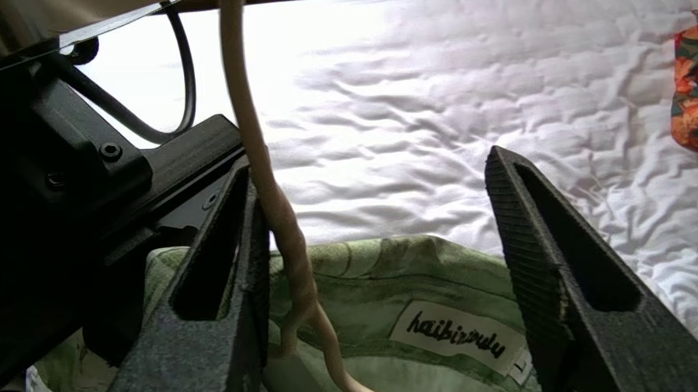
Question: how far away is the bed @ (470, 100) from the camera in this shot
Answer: 30.7 inches

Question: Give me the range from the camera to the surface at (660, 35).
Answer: 35.5 inches

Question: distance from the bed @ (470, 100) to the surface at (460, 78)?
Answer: 1.8 inches

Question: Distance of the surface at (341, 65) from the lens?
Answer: 30.9 inches

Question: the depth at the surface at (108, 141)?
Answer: 5.6 inches

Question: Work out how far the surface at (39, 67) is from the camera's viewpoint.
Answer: 5.4 inches

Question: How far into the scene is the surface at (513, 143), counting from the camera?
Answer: 29.8 inches

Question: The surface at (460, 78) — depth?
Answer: 31.5 inches

